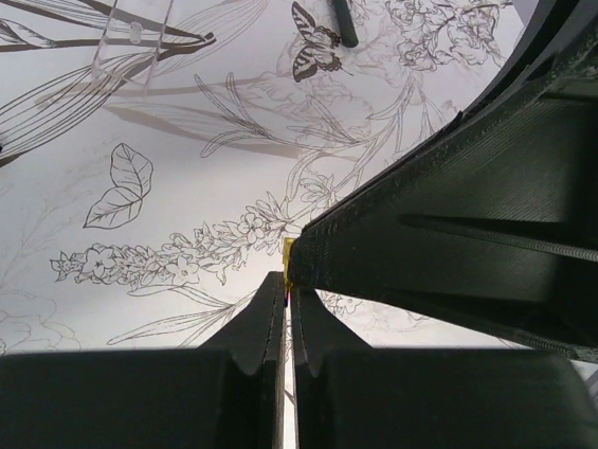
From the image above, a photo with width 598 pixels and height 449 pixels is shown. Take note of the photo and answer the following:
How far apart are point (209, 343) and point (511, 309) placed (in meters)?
0.077

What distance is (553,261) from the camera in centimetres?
10.4

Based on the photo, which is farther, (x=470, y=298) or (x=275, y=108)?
(x=275, y=108)

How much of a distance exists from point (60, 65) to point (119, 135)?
0.206 ft

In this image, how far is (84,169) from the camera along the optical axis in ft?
0.901

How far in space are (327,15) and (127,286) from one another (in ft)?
1.053

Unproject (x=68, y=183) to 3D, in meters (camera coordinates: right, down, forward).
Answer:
(-0.151, -0.027, 0.268)

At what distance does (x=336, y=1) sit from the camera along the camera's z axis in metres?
0.416

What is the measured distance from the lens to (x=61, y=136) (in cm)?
27.5

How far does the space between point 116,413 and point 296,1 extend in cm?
43.7

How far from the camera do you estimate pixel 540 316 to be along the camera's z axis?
106mm

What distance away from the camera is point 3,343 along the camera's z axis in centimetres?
22.9

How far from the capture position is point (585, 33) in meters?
0.086

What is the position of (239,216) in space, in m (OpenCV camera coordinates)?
(-0.045, -0.006, 0.312)

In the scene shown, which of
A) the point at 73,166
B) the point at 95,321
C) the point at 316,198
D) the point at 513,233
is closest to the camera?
the point at 513,233

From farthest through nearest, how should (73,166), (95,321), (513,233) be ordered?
(73,166) → (95,321) → (513,233)

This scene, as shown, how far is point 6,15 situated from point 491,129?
12.98 inches

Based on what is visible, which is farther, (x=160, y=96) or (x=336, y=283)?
(x=160, y=96)

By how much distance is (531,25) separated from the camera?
133 millimetres

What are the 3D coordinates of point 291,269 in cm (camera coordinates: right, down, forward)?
(-0.2, 1.3, 12.0)

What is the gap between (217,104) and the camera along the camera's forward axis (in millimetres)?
332

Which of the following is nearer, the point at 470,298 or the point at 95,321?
the point at 470,298

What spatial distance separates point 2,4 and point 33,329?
0.731 ft
